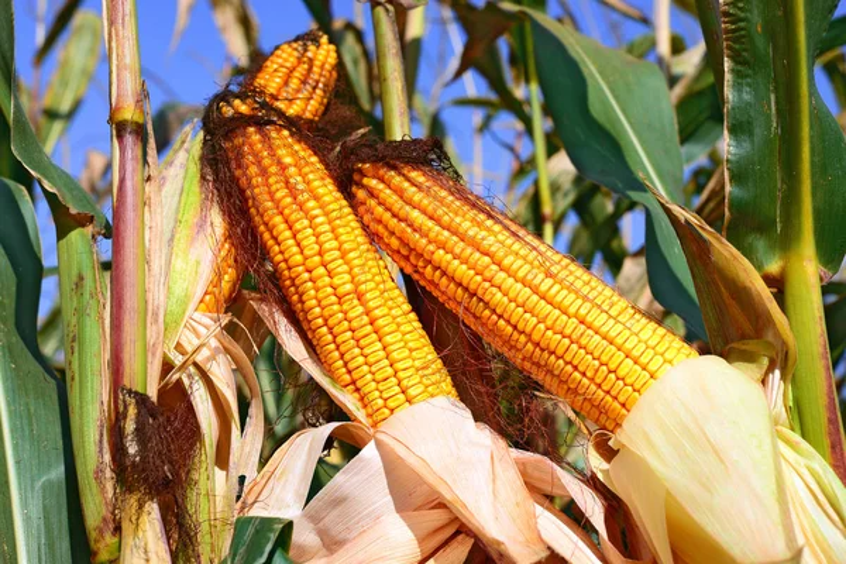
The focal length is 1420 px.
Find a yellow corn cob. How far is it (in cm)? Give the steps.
Pixel: (516, 291)
Edges: (356, 172), (646, 387)
Apparent size = sqrt((646 - 356)**2 + (387 - 172)**2) = 361 px
Real size ~ 16.5 cm
Depth = focal length * real size / apparent size = 1420 * 16.5 / 361 = 64.9 cm
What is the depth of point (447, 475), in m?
0.603
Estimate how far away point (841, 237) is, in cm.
66.3
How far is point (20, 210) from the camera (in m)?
0.728
